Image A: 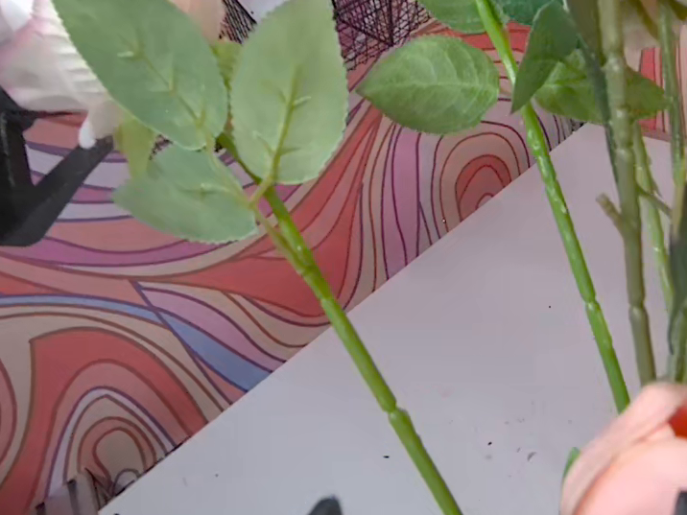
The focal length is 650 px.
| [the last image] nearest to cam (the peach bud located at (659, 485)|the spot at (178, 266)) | the peach bud located at (659, 485) |
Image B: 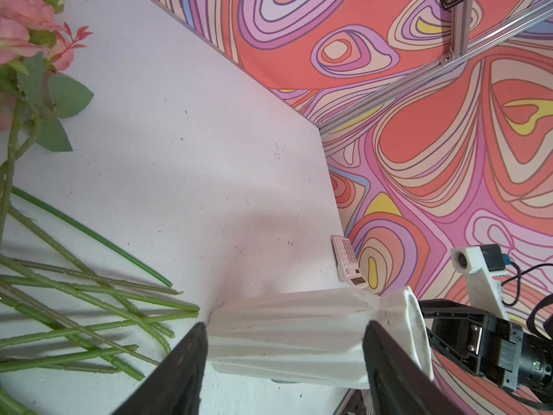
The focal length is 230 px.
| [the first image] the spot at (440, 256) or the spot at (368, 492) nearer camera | the spot at (368, 492) |
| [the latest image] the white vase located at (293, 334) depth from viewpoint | 0.213 metres |
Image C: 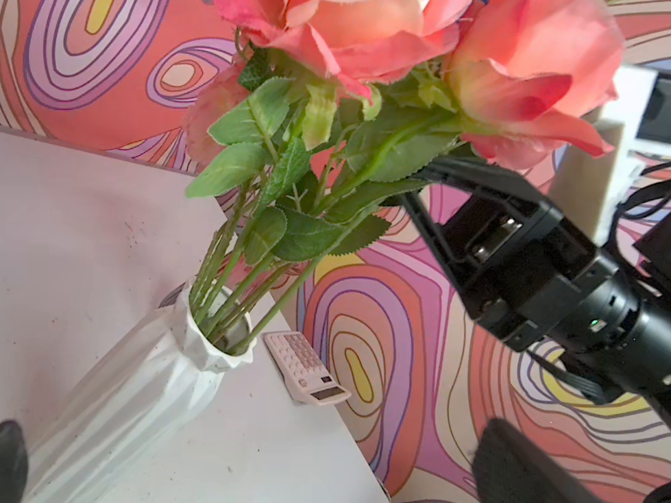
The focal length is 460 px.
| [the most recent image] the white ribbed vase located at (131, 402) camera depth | 0.327 metres |
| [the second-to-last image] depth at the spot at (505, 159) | 0.573 metres |
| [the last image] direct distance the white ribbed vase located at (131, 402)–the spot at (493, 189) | 0.274 metres |
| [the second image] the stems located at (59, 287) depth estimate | 0.196 metres |
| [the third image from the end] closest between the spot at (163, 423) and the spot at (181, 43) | the spot at (181, 43) |
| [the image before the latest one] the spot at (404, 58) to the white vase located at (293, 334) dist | 0.759 metres |
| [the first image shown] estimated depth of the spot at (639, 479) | 0.109 metres |
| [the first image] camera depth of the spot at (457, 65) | 0.210 metres |
